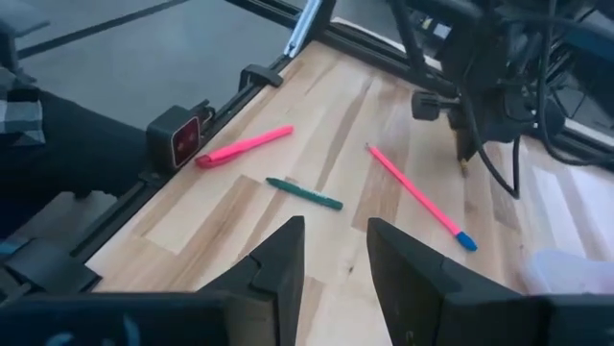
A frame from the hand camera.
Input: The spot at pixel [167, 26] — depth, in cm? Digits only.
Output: 222.1
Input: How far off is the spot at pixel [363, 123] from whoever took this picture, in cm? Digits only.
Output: 47.5
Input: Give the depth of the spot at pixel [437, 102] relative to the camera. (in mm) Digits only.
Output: 420
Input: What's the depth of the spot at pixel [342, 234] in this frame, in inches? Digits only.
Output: 12.8
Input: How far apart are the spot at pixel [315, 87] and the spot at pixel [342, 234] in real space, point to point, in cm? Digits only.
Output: 27.3
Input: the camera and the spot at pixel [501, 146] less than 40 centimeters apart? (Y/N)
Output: N
